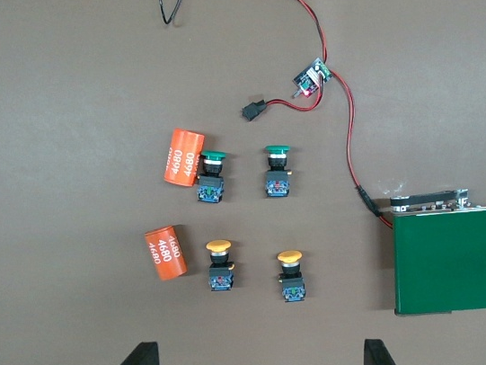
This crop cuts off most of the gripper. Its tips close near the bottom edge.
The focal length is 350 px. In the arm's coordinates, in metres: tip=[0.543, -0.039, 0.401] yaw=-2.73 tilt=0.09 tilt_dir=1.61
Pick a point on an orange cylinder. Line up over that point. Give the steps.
Orange cylinder: pixel (163, 246)
Spot straight below the gripper: (287, 211)
Offset right in the image ≈ -0.194 m
Offset up in the image ≈ -0.046 m
Image right, in the arm's axes = (cos(yaw), sin(yaw)) = (cos(-2.73), sin(-2.73)) = (-0.916, -0.400)
Image up, in the arm's axes = (-sin(yaw), cos(yaw)) = (0.400, -0.916)
Move = offset right * image right + offset up * image up = -0.194 * (-0.916, -0.400) + (-0.046) * (0.400, -0.916) = (0.159, 0.120) m
Goal = tip + move = (0.543, -0.039) + (0.159, 0.120) = (0.702, 0.081) m
Length of the move = sqrt(0.159^2 + 0.120^2) = 0.199 m
Lined up already (within 0.02 m)? 0.199 >= 0.02, so no
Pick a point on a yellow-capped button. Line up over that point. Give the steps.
Yellow-capped button: pixel (217, 246)
Spot straight below the gripper: (287, 211)
Offset right in the image ≈ -0.111 m
Offset up in the image ≈ -0.050 m
Image right, in the arm's axes = (cos(yaw), sin(yaw)) = (cos(-2.73), sin(-2.73)) = (-0.916, -0.400)
Image up, in the arm's axes = (-sin(yaw), cos(yaw)) = (0.400, -0.916)
Move = offset right * image right + offset up * image up = -0.111 * (-0.916, -0.400) + (-0.050) * (0.400, -0.916) = (0.082, 0.090) m
Goal = tip + move = (0.543, -0.039) + (0.082, 0.090) = (0.625, 0.051) m
Length of the move = sqrt(0.082^2 + 0.090^2) = 0.122 m
Lined up already (within 0.02 m)? 0.122 >= 0.02, so no
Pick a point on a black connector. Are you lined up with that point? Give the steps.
Black connector: pixel (253, 109)
Spot straight below the gripper: (287, 211)
Offset right in the image ≈ -0.049 m
Offset up in the image ≈ 0.161 m
Image right, in the arm's axes = (cos(yaw), sin(yaw)) = (cos(-2.73), sin(-2.73)) = (-0.916, -0.400)
Image up, in the arm's axes = (-sin(yaw), cos(yaw)) = (0.400, -0.916)
Move = offset right * image right + offset up * image up = -0.049 * (-0.916, -0.400) + 0.161 * (0.400, -0.916) = (0.109, -0.128) m
Goal = tip + move = (0.543, -0.039) + (0.109, -0.128) = (0.652, -0.167) m
Length of the move = sqrt(0.109^2 + (-0.128)^2) = 0.168 m
Lined up (within 0.02 m)? 0.168 >= 0.02, so no
